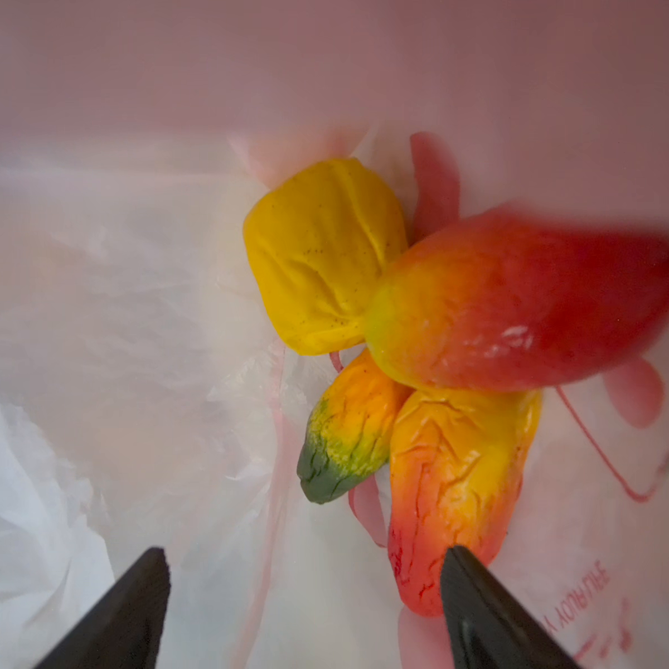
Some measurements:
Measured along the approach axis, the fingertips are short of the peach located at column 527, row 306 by 0.03 meters.
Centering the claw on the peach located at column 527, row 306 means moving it 0.06 meters right and 0.05 meters up.
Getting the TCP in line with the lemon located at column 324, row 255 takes 0.01 meters right and 0.05 meters up.
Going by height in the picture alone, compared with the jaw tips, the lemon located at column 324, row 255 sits higher.
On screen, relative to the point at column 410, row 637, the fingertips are higher.
